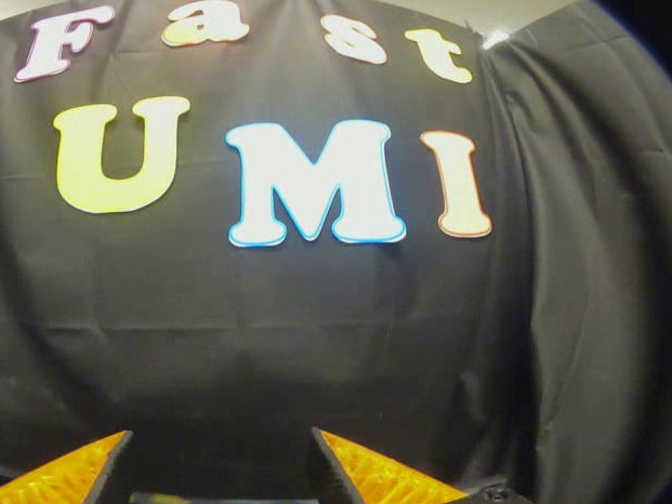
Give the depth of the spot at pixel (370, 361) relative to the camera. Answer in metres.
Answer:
0.73 m
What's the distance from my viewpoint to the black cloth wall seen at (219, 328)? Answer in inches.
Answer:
26 in
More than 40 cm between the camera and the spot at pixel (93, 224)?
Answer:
yes
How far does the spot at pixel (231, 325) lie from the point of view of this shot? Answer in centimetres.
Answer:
67 cm
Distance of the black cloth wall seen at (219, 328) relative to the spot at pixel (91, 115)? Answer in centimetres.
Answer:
65 cm
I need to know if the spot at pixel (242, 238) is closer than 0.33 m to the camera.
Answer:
no
